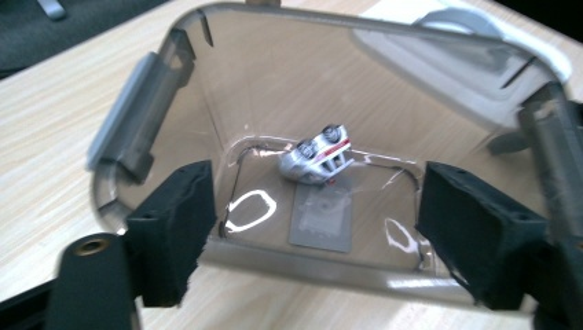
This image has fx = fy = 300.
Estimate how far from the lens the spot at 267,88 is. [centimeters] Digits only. 25.0
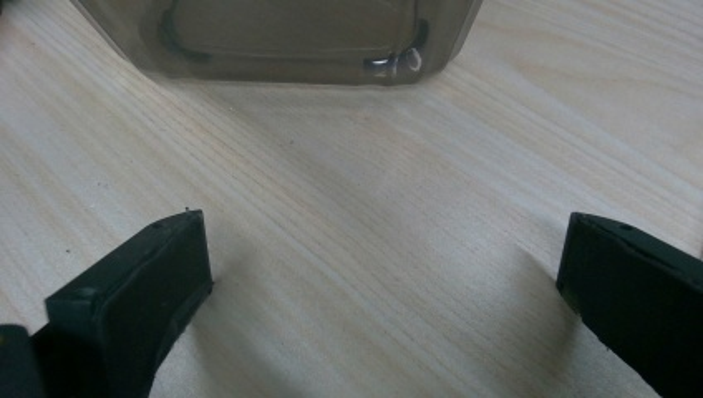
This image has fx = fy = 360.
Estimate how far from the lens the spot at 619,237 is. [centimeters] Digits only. 6.9
